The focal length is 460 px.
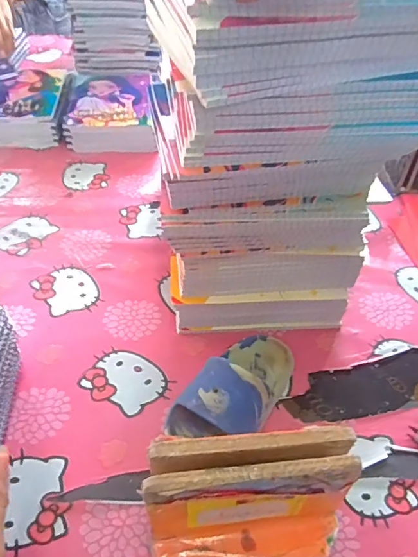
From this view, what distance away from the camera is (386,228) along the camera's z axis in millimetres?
686

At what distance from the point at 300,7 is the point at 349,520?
406 millimetres

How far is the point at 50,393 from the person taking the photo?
0.48 m

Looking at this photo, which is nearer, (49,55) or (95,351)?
(95,351)

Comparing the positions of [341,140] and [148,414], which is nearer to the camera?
[341,140]

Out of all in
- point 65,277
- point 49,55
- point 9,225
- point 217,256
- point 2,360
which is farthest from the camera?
point 49,55

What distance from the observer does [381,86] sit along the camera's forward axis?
14.19 inches

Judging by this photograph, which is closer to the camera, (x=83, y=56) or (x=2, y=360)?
(x=2, y=360)

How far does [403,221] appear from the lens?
2.323ft

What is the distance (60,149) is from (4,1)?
1.309 ft

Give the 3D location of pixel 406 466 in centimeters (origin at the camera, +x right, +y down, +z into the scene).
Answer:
(19.2, 18.3, 43.1)

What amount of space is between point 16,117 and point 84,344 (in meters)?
0.48

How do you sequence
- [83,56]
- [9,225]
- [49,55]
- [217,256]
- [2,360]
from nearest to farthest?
[2,360], [217,256], [9,225], [83,56], [49,55]

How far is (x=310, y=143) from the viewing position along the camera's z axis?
37.6 cm

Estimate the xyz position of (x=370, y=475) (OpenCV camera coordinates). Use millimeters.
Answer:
(156, 192, 429)

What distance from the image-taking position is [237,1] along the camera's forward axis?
0.959 ft

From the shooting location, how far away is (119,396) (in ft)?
1.56

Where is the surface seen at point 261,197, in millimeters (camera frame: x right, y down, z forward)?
(49, -76, 435)

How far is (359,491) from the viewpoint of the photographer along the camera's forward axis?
0.41m

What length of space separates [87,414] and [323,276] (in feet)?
0.96

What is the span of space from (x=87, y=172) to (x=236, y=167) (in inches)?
17.76

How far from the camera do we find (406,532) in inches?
15.25

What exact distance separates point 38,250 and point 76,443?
29.2 cm
